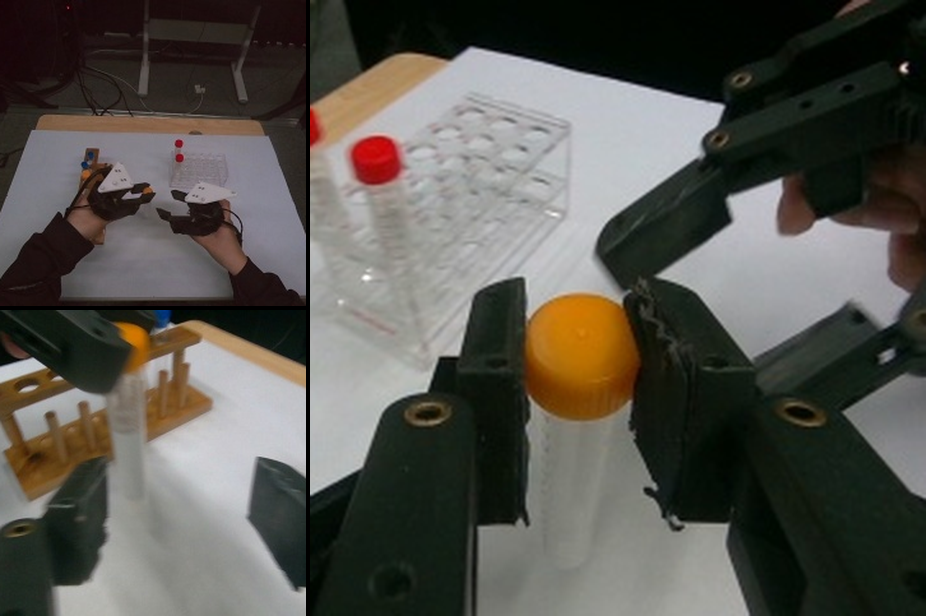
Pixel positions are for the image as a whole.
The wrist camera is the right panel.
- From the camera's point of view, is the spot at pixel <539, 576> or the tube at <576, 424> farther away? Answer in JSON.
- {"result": "spot at pixel <539, 576>"}
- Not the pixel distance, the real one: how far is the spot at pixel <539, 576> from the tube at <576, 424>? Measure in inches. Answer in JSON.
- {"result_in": 6.7}
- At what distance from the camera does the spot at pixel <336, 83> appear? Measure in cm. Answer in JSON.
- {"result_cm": 172.1}
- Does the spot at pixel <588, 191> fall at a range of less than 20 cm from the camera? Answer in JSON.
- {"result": false}
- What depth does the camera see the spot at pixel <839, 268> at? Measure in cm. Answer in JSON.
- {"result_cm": 37.5}
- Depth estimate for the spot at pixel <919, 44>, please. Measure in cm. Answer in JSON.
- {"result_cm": 15.4}
